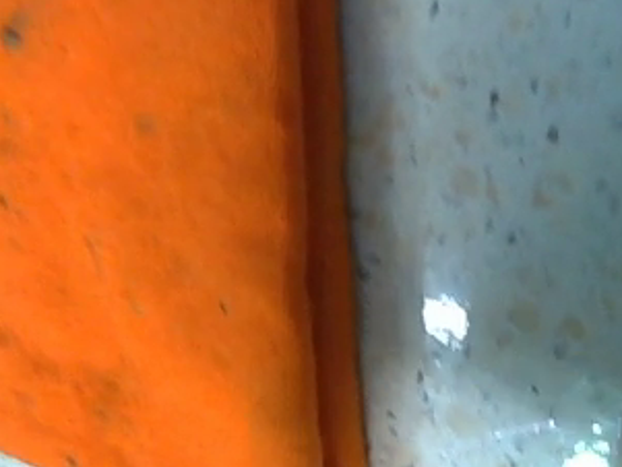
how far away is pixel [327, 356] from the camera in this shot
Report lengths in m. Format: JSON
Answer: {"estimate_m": 0.116}
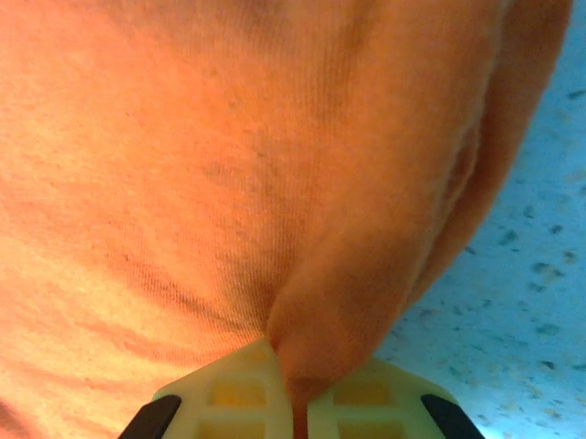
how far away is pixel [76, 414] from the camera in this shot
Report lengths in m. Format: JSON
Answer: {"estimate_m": 0.141}
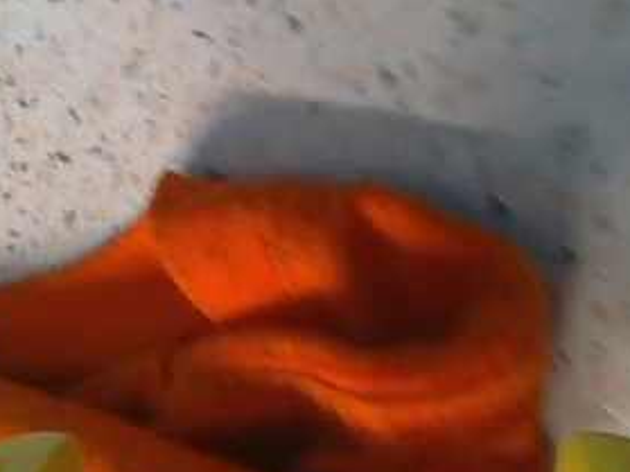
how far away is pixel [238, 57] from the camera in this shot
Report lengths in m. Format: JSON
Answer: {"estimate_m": 0.133}
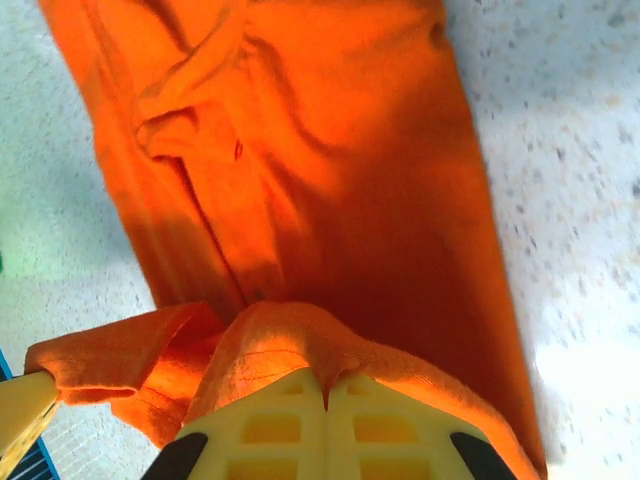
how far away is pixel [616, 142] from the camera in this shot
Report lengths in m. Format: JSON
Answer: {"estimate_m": 0.125}
